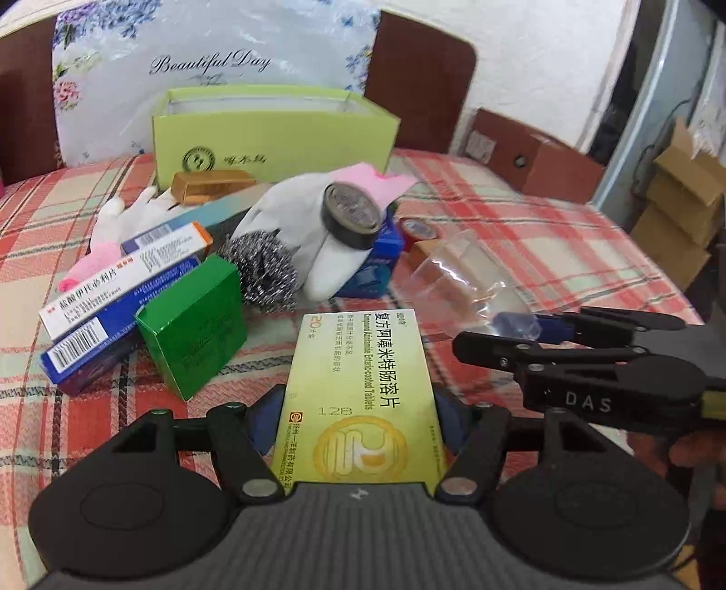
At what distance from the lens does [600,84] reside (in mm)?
600

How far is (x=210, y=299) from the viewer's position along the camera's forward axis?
6.32 inches

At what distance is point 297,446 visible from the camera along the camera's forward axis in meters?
0.122

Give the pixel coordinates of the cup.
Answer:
(468,282)

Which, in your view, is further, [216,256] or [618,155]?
[618,155]

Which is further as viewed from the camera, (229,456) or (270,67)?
(270,67)

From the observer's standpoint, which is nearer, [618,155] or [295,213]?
[295,213]

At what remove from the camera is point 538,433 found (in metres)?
0.083

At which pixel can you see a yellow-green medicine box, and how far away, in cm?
(363, 386), 14.3 cm

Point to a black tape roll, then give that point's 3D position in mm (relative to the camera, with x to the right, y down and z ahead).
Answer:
[352, 218], at (-3, -54, 202)

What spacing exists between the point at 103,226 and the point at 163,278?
0.468 ft

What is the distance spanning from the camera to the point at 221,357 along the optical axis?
187mm

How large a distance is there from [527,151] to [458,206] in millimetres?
219

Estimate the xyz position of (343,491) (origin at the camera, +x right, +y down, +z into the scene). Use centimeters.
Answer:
(-0.3, 3.7, 6.1)

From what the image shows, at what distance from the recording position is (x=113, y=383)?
16.3cm

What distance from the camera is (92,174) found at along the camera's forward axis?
31.6cm

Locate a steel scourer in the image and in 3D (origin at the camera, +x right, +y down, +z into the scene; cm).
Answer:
(263, 268), at (-5.3, -2.2, 18.3)

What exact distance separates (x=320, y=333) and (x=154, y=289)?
95mm

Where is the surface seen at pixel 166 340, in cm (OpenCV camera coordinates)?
(-9.1, 1.6, 14.1)

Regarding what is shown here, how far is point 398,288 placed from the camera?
281mm

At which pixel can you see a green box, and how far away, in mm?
(195, 331), 159 mm

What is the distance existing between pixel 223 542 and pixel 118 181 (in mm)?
425
